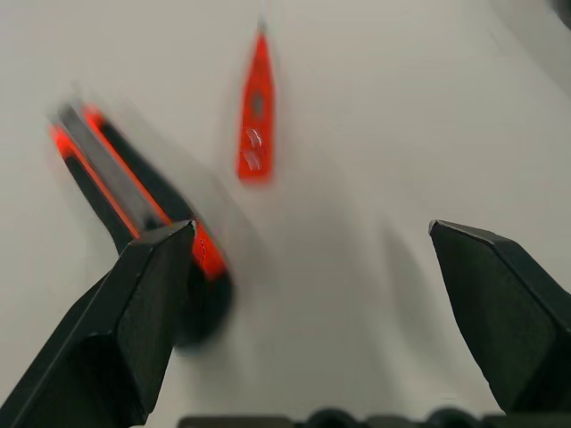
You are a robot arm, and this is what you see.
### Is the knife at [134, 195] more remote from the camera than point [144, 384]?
Yes

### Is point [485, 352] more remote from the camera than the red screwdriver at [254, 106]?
No

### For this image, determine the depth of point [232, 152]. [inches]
7

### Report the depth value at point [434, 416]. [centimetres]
5

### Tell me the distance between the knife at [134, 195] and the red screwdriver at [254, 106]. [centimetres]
7

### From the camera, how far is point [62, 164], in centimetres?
17

